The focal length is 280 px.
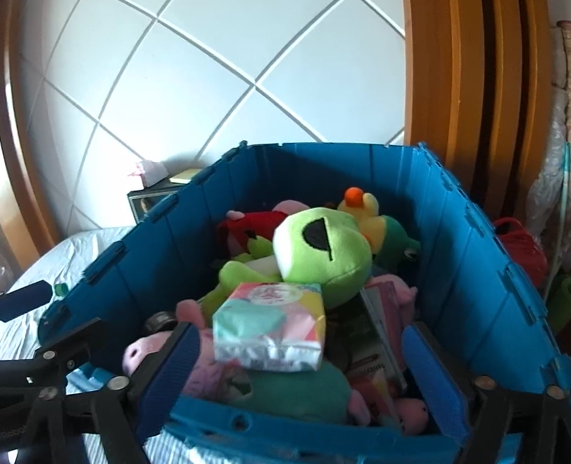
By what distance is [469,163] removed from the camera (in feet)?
2.087

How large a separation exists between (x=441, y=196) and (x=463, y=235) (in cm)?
10.4

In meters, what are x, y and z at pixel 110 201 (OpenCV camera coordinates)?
(-0.711, -0.131, 0.963)

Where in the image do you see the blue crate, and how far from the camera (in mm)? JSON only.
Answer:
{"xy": [479, 273], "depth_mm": 221}

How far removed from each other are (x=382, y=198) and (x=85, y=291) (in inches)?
22.65

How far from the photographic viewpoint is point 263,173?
2.063ft

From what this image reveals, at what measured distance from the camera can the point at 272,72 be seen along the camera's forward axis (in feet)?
2.350

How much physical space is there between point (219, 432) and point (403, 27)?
929mm

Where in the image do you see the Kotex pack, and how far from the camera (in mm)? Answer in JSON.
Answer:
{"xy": [270, 327], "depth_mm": 170}

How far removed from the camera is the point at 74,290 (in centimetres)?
19.8

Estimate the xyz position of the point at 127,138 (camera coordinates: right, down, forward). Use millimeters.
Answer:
(-560, -334, 830)

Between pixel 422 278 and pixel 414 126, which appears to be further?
pixel 414 126

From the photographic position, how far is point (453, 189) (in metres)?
0.315

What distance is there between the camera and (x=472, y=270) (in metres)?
0.237

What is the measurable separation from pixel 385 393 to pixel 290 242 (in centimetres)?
17.6

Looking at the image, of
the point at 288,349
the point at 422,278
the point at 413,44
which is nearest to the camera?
the point at 288,349

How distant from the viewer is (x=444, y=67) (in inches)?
21.46

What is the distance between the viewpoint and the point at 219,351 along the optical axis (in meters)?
0.168

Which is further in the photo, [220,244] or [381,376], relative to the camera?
[220,244]
